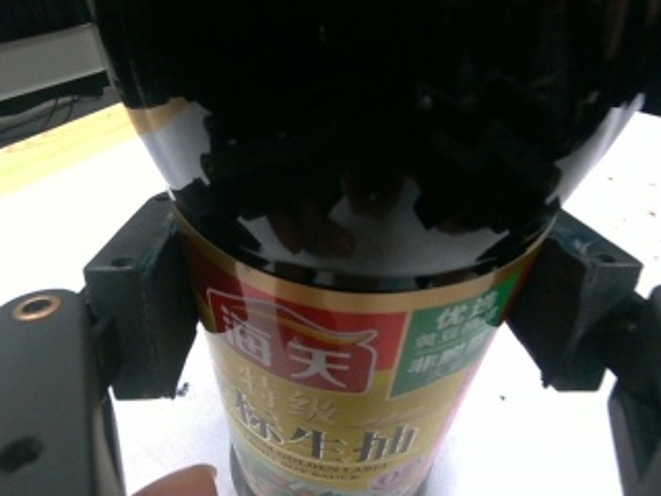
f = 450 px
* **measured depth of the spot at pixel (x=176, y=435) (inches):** 6.5
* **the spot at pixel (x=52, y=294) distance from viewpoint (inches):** 2.7
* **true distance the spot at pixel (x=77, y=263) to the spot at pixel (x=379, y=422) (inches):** 8.4
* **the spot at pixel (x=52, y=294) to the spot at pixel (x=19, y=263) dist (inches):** 7.8
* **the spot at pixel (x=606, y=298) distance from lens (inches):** 2.8
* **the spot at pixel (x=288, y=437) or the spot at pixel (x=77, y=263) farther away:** spot at pixel (x=77, y=263)
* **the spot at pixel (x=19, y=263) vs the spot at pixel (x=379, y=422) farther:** spot at pixel (x=19, y=263)
